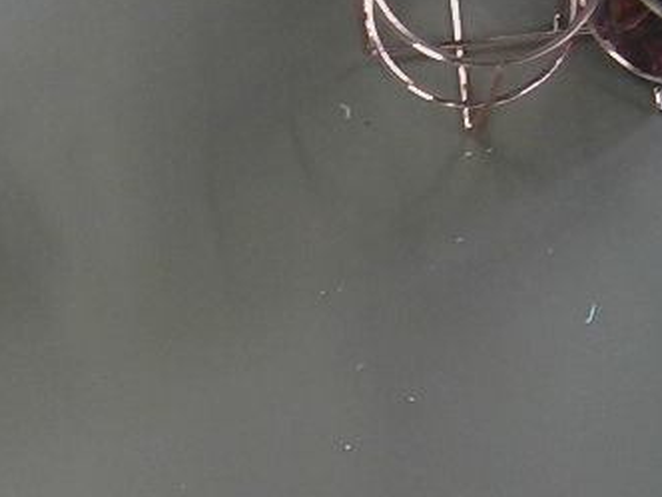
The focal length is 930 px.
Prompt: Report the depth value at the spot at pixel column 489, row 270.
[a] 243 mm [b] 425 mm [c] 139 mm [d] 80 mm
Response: [b] 425 mm

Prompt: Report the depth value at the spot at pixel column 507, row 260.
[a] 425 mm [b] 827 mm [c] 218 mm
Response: [a] 425 mm

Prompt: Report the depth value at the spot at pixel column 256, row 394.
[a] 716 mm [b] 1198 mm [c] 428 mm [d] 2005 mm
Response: [c] 428 mm

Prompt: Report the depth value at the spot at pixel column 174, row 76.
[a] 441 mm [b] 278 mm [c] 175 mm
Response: [a] 441 mm

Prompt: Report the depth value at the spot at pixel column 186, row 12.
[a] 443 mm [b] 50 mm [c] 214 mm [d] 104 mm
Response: [a] 443 mm

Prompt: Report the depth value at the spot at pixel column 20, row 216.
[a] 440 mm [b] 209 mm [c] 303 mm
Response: [a] 440 mm

